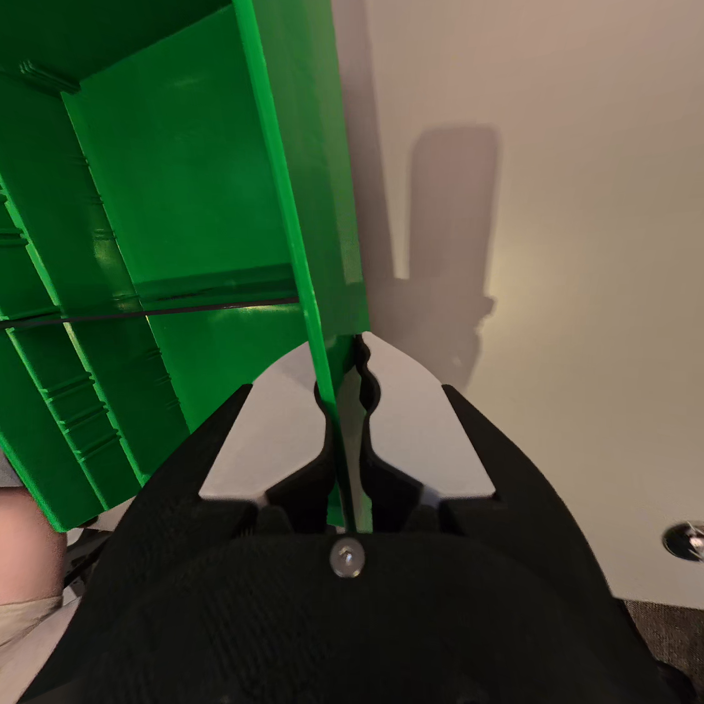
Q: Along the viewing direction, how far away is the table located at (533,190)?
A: 16.7 centimetres
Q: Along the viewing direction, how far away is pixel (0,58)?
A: 14.9 centimetres
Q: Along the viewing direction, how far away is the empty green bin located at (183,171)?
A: 17.5 centimetres
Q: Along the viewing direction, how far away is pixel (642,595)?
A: 22.8 centimetres
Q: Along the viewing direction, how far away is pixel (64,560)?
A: 47.6 centimetres
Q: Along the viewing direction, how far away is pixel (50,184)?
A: 17.5 centimetres
